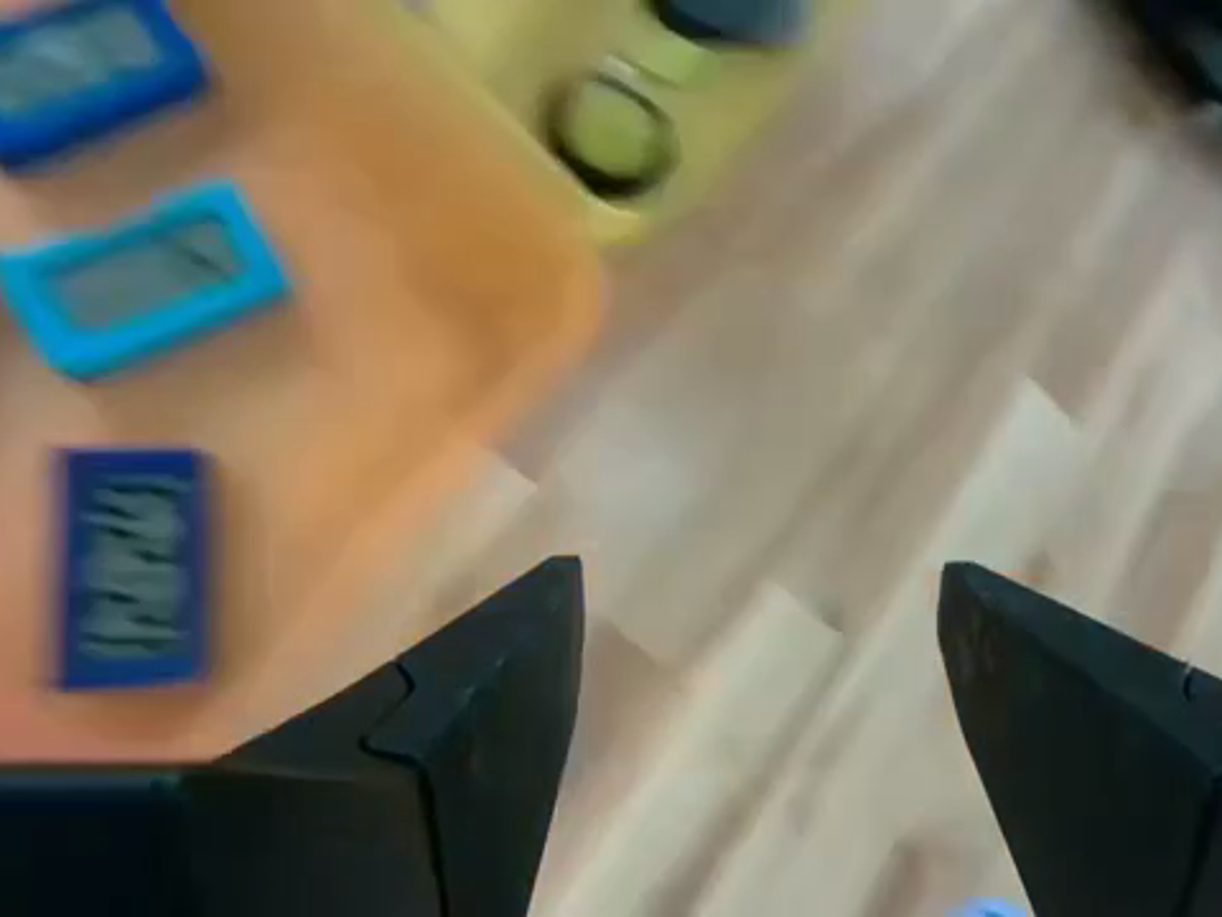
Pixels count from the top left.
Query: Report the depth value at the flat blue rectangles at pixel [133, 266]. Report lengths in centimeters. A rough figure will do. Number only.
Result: 22
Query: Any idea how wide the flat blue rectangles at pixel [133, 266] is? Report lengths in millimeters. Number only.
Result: 36
